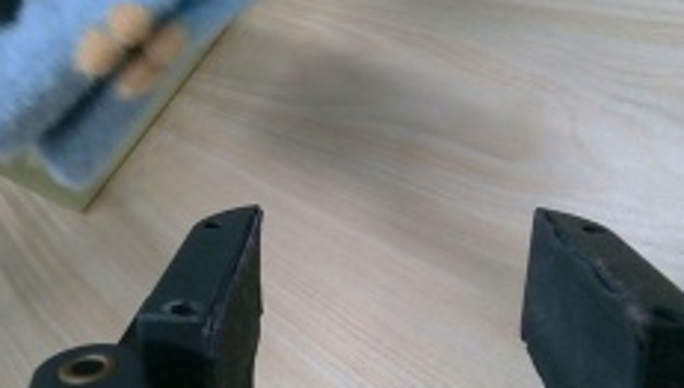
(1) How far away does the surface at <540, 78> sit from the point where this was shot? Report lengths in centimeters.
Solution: 21.7 cm
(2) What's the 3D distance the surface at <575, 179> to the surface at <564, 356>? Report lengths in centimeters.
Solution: 11.2 cm
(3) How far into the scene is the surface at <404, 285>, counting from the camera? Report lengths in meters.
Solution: 0.205 m
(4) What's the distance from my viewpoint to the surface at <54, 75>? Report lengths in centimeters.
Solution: 14.0 cm
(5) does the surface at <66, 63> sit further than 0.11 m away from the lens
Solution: yep
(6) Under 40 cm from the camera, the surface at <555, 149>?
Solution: yep
